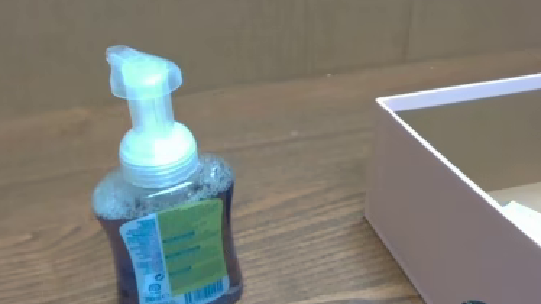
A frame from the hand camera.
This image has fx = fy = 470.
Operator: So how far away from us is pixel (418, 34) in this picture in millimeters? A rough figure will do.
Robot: roughly 662 mm
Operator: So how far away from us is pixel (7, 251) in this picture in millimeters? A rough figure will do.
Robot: roughly 356 mm
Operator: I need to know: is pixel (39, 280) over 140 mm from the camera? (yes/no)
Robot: yes
